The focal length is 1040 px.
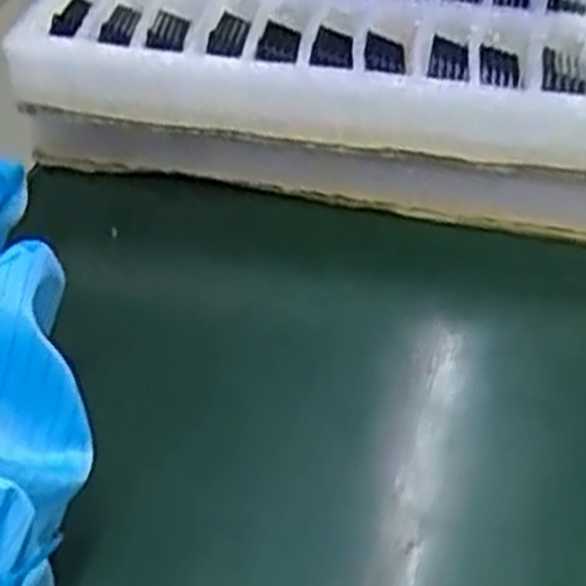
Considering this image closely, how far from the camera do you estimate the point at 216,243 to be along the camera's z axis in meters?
0.493

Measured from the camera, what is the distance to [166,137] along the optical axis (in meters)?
0.467

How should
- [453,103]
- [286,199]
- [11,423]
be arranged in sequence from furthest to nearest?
1. [286,199]
2. [453,103]
3. [11,423]

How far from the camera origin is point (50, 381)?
0.302 meters

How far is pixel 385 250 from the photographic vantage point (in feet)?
1.590

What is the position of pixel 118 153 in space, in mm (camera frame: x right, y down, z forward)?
(-79, -63, 484)

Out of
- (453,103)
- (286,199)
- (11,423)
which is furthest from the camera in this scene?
(286,199)

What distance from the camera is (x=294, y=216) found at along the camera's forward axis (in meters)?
0.483

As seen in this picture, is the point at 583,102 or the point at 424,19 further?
the point at 424,19

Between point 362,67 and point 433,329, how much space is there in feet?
0.414

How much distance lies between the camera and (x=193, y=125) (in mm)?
458

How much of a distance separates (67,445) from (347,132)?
0.649ft

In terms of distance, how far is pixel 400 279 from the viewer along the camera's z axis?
49.1 centimetres

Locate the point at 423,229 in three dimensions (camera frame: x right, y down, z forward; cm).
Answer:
(5.9, -2.8, 47.7)

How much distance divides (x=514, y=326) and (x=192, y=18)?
20.5 centimetres

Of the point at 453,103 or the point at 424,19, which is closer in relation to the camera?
the point at 453,103

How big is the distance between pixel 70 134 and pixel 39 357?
20.5 centimetres

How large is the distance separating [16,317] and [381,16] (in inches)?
10.23

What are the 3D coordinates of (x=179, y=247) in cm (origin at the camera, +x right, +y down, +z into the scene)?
(-5.4, -2.1, 49.5)

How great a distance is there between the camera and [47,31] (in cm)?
47.8

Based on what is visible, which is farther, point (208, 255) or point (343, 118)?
point (208, 255)

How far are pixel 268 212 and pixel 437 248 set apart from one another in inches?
3.12

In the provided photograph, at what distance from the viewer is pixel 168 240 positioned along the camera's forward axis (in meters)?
0.495
